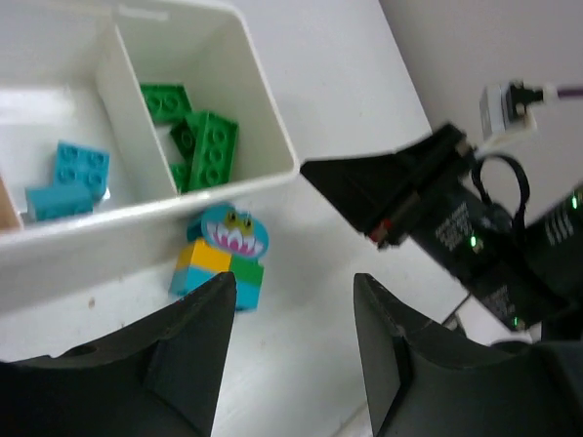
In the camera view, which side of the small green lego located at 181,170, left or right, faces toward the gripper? Right.
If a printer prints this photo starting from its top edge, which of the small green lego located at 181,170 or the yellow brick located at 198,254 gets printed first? The small green lego.
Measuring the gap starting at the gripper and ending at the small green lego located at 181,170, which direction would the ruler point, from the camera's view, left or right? Left.
